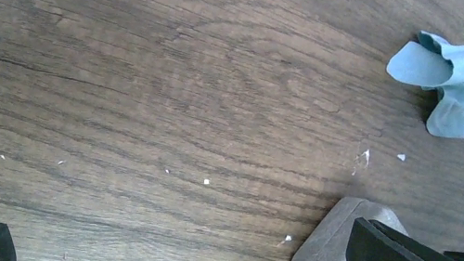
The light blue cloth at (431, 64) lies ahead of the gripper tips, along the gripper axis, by 17 centimetres.
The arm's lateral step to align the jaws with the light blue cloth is 17 centimetres right.
